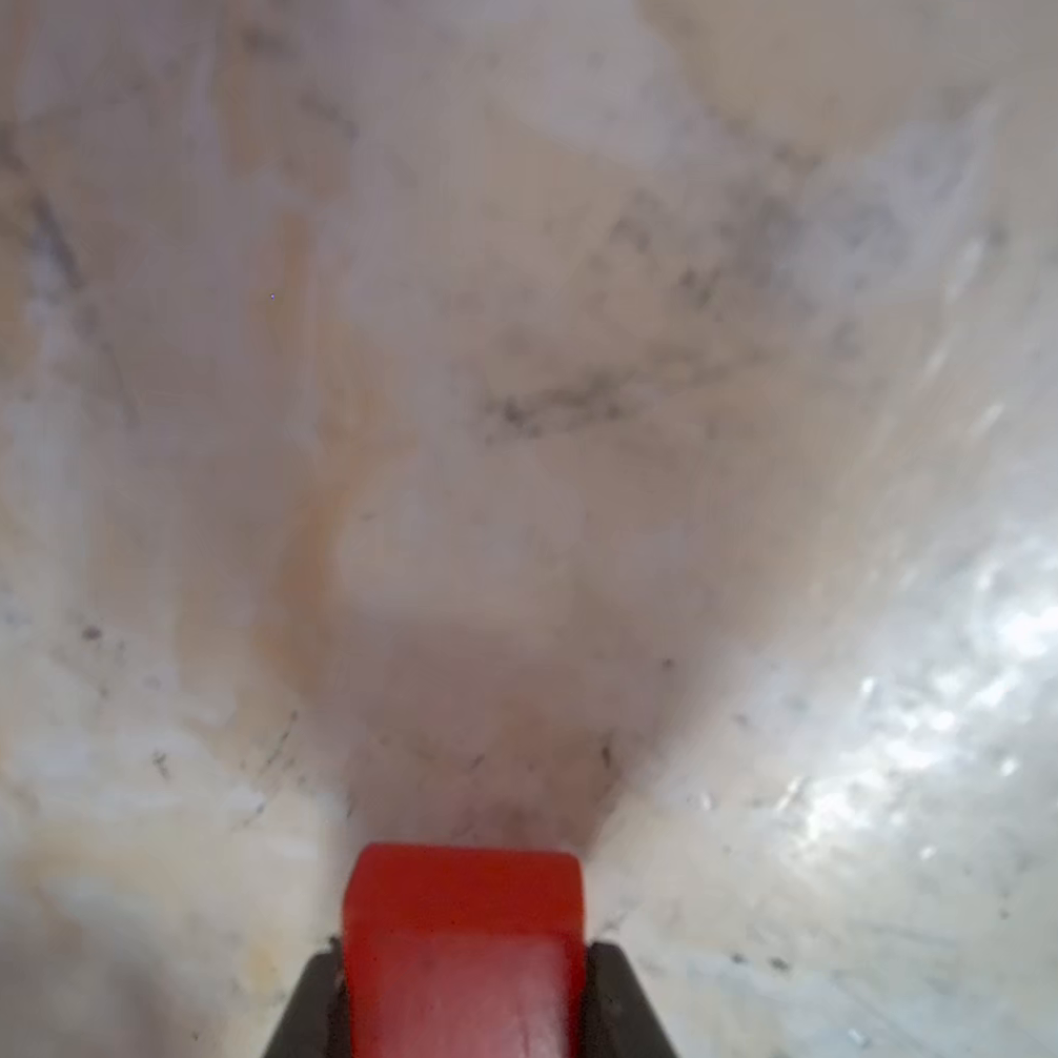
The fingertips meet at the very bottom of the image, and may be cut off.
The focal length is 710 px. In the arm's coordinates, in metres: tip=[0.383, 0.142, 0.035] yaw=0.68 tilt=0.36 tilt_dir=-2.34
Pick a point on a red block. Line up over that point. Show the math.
Red block: at (462, 942)
Spot straight below the gripper: (458, 1012)
Error right in the image: about 0.001 m
Error up in the image: about 0.017 m
Image right, in the arm's axes = (cos(yaw), sin(yaw)) = (cos(0.68), sin(0.68)) = (0.778, 0.629)
Image up, in the arm's axes = (-sin(yaw), cos(yaw)) = (-0.629, 0.778)
Move = error right * image right + error up * image up = 0.001 * (0.778, 0.629) + 0.017 * (-0.629, 0.778) = (-0.010, 0.014) m
New position = tip + move = (0.383, 0.142) + (-0.010, 0.014) = (0.373, 0.156) m
Distance to move = sqrt((-0.010)^2 + 0.014^2) = 0.017 m
Lined up already (within 0.02 m)? 0.017 < 0.02, so yes
